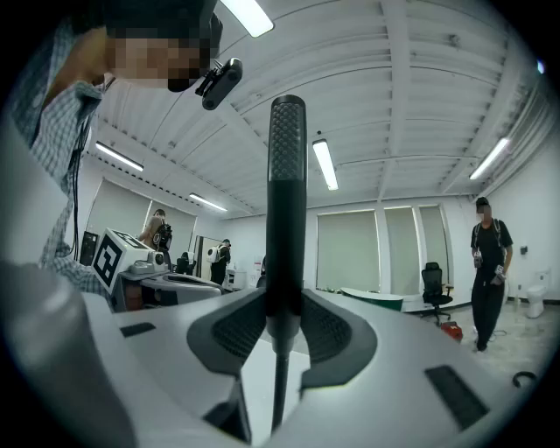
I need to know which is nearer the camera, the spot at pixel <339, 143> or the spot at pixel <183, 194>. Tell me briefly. The spot at pixel <339, 143>, I think.
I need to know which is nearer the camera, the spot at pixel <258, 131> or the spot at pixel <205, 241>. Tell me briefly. The spot at pixel <258, 131>, I think.
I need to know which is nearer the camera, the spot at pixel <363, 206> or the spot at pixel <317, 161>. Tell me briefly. The spot at pixel <317, 161>, I think.
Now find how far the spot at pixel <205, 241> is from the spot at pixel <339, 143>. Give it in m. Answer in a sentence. The distance is about 4.89 m.
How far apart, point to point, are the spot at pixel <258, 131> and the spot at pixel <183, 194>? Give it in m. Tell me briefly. 3.57 m or so.
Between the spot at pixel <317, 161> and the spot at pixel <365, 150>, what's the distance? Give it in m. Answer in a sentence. It comes to 0.88 m.
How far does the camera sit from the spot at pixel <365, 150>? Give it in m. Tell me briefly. Approximately 1.88 m.
